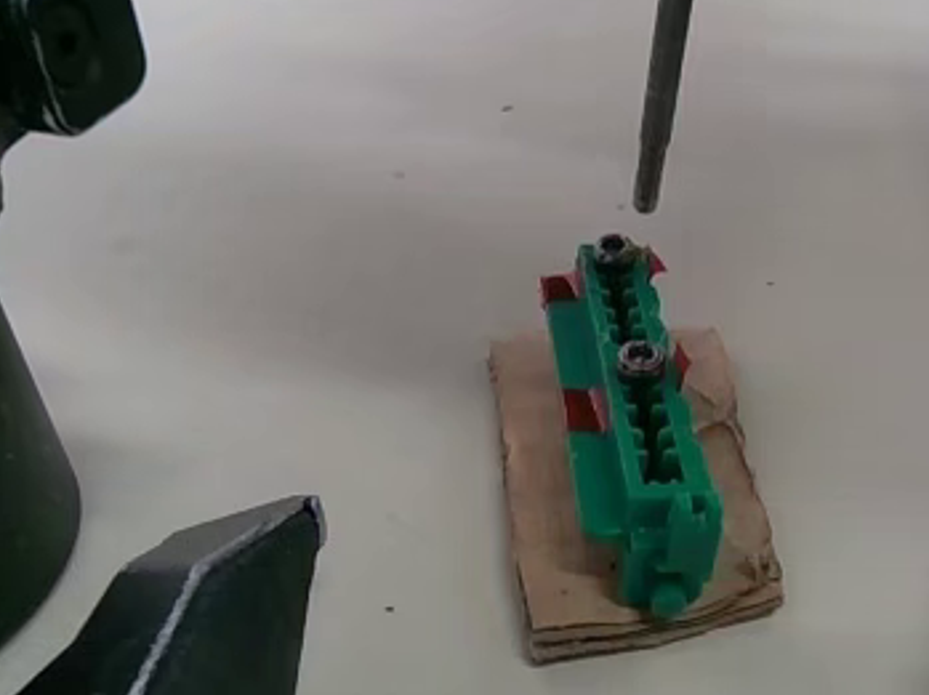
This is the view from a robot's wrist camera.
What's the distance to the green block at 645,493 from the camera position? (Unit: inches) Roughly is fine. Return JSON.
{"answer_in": 4}
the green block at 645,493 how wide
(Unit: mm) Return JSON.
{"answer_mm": 13}
